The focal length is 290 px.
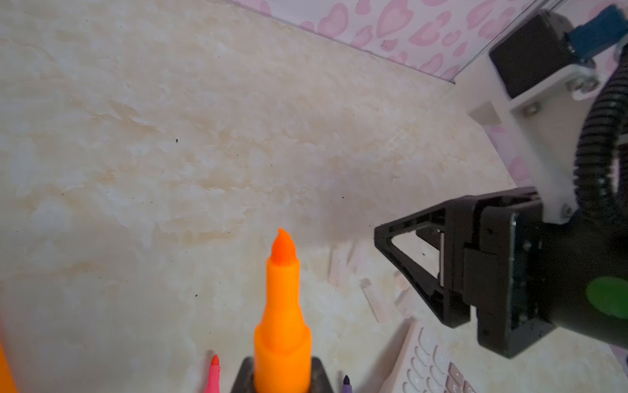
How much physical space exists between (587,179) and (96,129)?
31.9cm

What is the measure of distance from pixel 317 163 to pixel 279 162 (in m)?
0.06

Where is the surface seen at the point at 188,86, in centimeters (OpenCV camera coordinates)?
(-14.3, -11.5, 32.0)

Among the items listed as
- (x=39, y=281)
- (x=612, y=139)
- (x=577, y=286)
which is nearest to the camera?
(x=612, y=139)

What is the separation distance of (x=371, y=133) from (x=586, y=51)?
331 mm

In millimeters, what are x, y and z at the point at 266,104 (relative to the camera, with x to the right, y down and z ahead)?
(-63, -109, 374)

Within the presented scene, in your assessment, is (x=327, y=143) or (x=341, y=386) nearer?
(x=341, y=386)

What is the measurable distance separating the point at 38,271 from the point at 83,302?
35 mm

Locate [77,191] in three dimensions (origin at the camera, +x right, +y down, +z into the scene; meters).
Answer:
(-0.187, -0.004, 0.209)

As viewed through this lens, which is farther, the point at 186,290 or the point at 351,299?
the point at 351,299

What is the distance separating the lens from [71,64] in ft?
0.84

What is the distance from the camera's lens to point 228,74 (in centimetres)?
36.3

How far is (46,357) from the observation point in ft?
0.52

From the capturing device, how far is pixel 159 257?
0.724ft

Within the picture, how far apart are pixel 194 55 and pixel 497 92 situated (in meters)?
0.32

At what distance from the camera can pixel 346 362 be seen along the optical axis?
0.880 feet

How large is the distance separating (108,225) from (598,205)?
0.913 feet

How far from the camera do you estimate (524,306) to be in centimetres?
14.6

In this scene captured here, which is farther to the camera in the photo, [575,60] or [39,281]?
[39,281]

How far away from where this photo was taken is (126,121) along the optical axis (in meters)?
0.26

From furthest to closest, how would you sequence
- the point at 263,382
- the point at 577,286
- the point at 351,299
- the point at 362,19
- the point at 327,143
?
the point at 362,19
the point at 327,143
the point at 351,299
the point at 577,286
the point at 263,382

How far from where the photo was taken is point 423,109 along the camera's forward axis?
611mm

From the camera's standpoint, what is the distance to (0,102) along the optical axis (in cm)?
20.7
